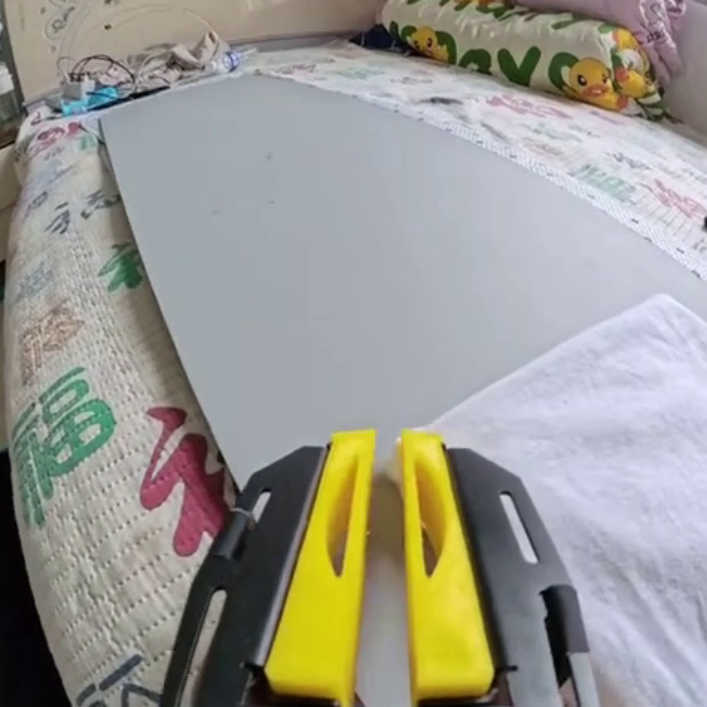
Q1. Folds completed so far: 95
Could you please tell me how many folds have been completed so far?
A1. So far, 95 folds have been completed.

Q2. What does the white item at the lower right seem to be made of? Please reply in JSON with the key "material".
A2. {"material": "fabric"}

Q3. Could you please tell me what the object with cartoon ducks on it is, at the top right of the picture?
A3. A pillow or cushion

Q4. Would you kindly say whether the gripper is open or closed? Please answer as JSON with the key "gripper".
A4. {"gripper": "open"}

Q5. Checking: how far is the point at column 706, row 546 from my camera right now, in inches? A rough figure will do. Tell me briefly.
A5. 8 in, roughly.

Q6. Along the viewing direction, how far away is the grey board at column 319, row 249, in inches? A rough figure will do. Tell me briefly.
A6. Roughly 18 in from the viewpoint.

